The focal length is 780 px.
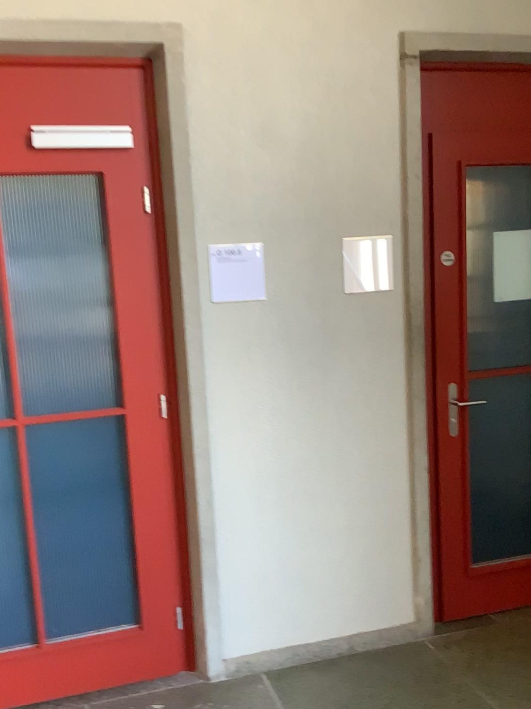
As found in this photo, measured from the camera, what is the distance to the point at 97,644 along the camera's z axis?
300cm

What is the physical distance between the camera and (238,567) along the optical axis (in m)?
3.08

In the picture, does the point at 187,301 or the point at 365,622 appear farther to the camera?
the point at 365,622

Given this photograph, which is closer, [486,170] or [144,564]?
[144,564]

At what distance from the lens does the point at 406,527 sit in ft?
10.8

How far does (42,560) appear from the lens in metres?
2.89

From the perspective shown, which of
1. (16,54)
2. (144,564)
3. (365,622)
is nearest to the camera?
(16,54)

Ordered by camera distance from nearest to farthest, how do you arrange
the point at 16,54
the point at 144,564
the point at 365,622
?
the point at 16,54
the point at 144,564
the point at 365,622

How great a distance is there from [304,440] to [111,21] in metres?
1.68

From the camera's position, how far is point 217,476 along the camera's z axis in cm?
301

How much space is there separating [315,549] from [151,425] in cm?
85

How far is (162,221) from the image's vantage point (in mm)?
2888

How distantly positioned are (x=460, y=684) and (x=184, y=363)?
1.61 metres

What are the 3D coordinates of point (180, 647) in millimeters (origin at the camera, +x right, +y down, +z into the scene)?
(-344, 1187, 3107)

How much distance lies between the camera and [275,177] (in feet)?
9.72

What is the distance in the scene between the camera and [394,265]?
3.14m

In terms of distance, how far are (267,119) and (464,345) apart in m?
1.26

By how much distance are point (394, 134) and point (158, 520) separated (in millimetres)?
1778

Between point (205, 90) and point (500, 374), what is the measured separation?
67.5 inches

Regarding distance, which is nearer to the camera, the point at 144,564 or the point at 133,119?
the point at 133,119

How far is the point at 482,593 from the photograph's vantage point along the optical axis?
348cm

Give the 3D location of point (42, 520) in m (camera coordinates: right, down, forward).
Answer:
(-0.83, 0.62, 2.88)

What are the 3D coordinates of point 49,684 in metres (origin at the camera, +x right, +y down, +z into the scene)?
(-0.83, 1.27, 2.95)
